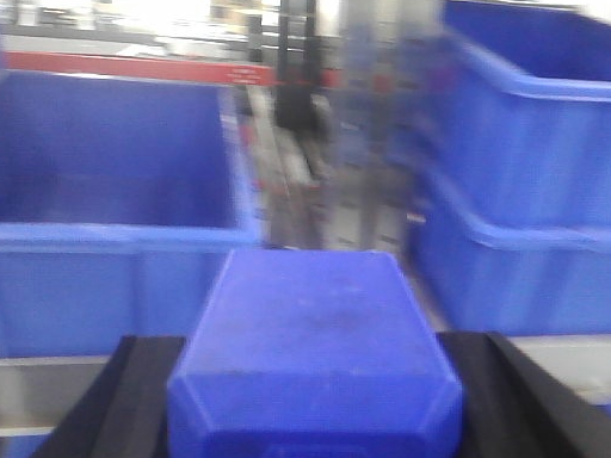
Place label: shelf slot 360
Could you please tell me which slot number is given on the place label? Slot 360.
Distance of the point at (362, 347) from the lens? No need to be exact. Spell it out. Eighty-eight millimetres.
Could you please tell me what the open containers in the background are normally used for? They are normally used for storing and sorting items.
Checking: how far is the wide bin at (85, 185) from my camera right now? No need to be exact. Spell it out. One thousand twenty-six millimetres.
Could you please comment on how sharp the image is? The image is rather soft, with noticeable blur in places.
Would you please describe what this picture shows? A blue block-like object with angled sides sits in the foreground between dark, blurry shapes at the bottom of the view, with several blue bins on a rack behind it.
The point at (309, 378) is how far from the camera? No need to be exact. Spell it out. Eighty millimetres.
